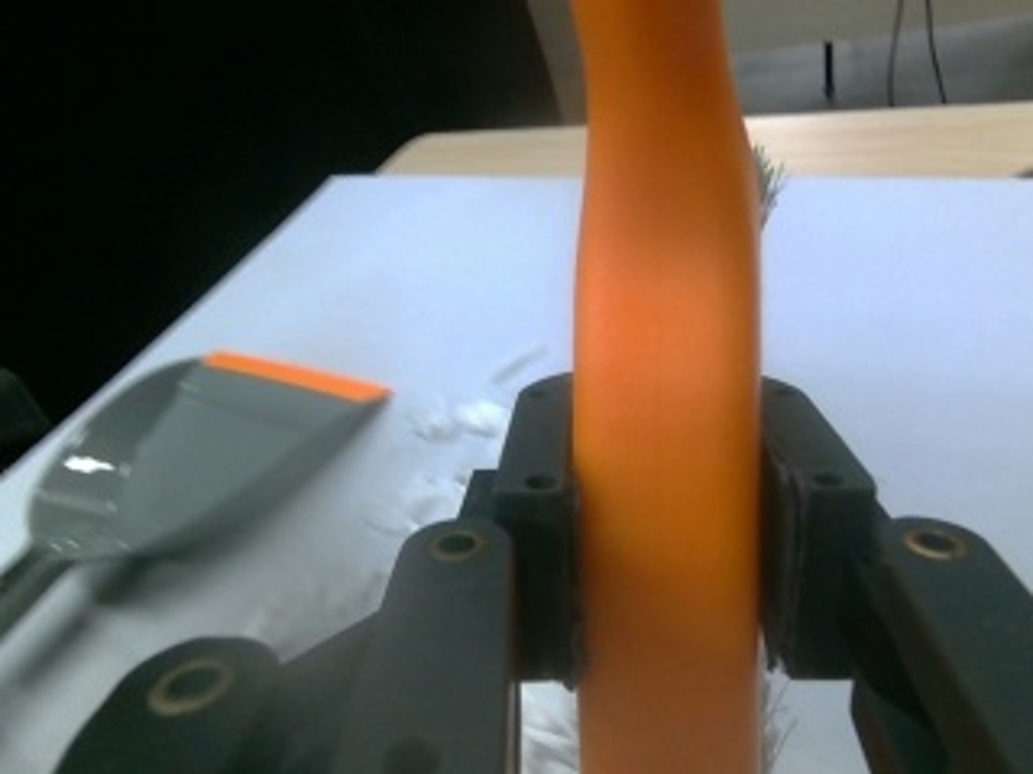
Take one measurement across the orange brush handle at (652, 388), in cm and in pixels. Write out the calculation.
Real size ≈ 2.2 cm
Opposite edges: (574, 388), (756, 388)
Size in the image = 756 - 574 = 182 px
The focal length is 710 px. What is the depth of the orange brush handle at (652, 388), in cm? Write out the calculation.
Distance from the camera = focal length × real size / size in the image = 710 × 2.2 / 182 = 8.6 cm
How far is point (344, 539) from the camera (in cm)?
31.8
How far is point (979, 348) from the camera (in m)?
0.27
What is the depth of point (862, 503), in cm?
7.6
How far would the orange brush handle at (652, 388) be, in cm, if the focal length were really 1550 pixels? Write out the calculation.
Distance from the camera = focal length × real size / size in the image = 1550 × 2.2 / 182 = 18.7 cm
